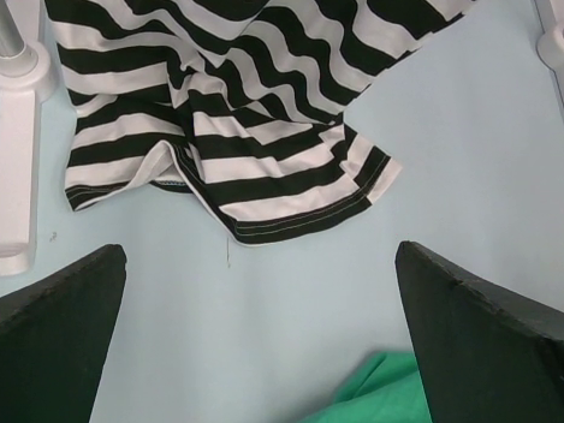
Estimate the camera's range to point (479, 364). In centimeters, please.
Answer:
9.6 centimeters
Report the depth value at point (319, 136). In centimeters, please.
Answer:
43.3 centimeters
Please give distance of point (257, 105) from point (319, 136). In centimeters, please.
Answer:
7.4 centimeters
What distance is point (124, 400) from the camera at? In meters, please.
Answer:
0.333 meters
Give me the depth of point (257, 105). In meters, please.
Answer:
0.386 meters
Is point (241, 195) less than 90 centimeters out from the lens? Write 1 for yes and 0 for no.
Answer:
1
